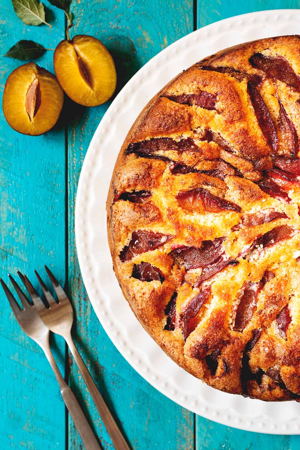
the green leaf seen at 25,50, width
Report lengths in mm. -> 15 millimetres
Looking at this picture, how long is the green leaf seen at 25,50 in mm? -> 29 millimetres
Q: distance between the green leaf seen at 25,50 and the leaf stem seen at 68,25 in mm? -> 36 millimetres
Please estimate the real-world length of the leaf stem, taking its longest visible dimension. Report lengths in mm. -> 23 millimetres
